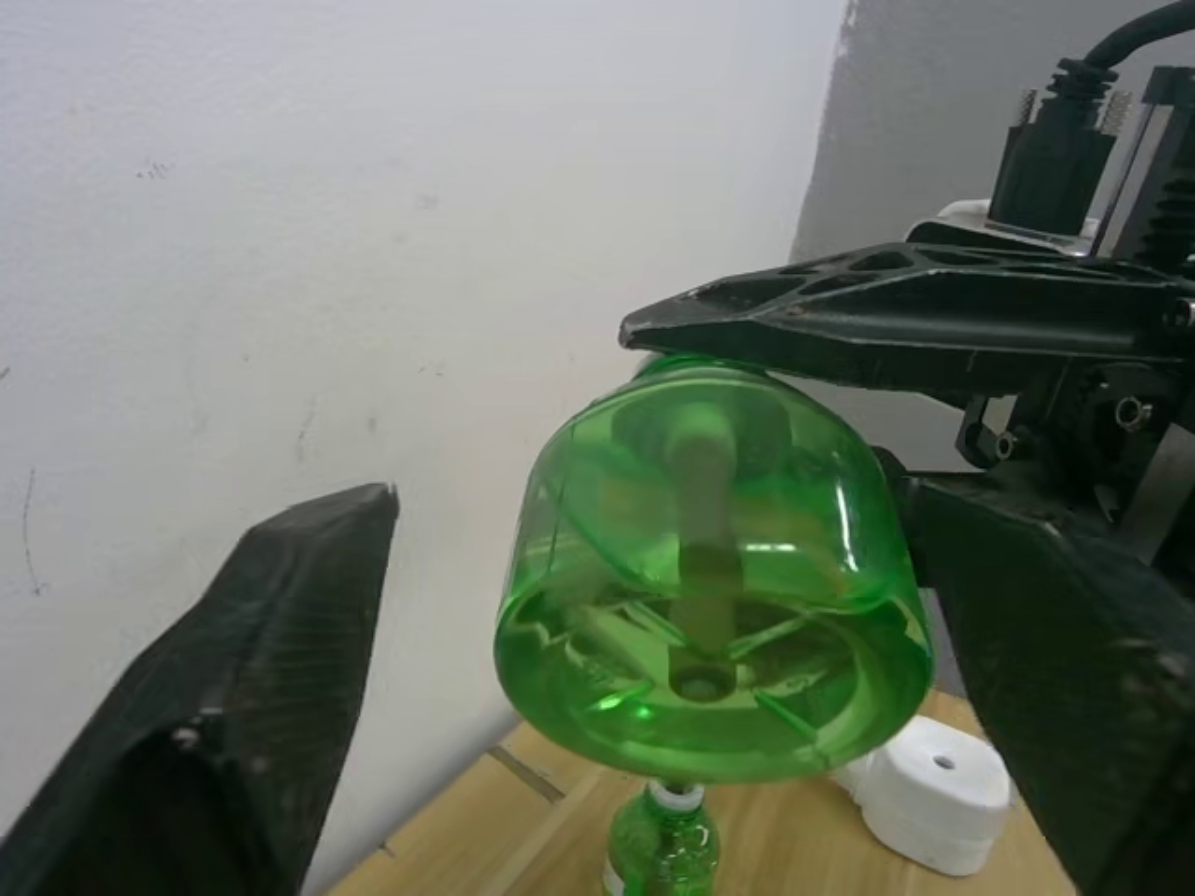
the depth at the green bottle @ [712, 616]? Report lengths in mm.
84 mm
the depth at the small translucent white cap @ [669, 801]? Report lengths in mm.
274 mm
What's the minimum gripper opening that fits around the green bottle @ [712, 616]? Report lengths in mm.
49 mm
